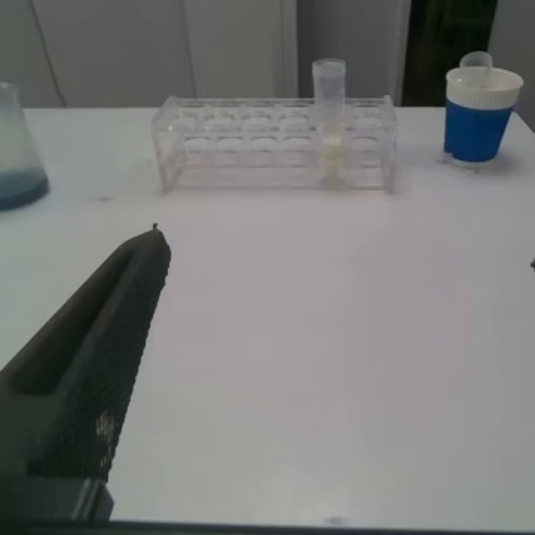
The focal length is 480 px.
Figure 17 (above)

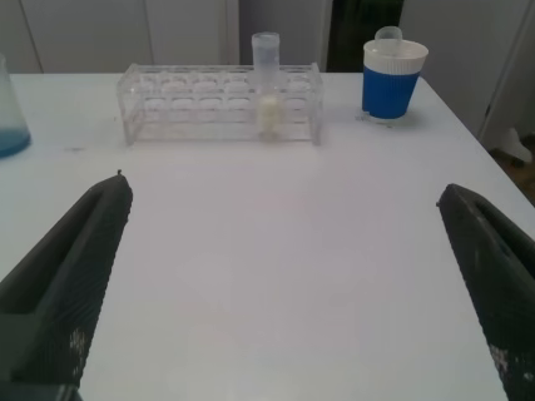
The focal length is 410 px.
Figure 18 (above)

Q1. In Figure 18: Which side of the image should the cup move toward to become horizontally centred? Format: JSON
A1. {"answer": "left"}

